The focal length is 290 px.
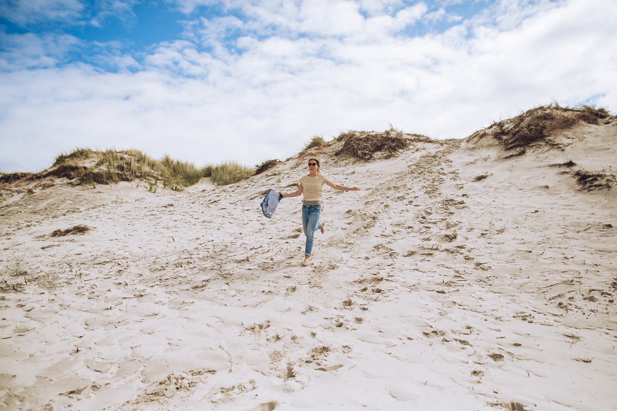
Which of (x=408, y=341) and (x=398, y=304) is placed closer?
(x=408, y=341)

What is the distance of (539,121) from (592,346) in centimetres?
799

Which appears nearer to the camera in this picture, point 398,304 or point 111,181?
point 398,304

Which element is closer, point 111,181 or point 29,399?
point 29,399

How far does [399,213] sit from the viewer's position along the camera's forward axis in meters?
6.78

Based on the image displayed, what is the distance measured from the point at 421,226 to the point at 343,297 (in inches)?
119

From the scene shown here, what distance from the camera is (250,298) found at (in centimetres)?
388

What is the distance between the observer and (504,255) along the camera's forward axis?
178 inches

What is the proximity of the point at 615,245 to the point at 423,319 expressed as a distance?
3.44m

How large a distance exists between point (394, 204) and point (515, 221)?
2564 mm

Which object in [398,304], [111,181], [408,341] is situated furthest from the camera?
[111,181]

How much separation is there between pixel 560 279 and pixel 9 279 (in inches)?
321

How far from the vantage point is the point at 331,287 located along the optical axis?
4.05 meters

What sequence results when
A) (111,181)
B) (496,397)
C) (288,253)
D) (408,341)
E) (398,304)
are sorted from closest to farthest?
(496,397) < (408,341) < (398,304) < (288,253) < (111,181)

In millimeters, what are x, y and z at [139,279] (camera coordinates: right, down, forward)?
(-2682, 1180, 4598)

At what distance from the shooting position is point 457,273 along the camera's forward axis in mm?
4199

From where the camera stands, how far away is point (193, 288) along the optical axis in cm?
423

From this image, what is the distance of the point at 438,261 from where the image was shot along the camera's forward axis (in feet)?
15.1

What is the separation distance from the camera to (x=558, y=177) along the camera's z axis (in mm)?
6562

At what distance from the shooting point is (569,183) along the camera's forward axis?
244 inches

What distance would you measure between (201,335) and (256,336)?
0.59 metres

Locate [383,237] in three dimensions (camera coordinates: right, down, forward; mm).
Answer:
(1489, 644, 5770)

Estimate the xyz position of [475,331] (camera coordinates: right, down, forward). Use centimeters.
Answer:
(171, 129, 297)
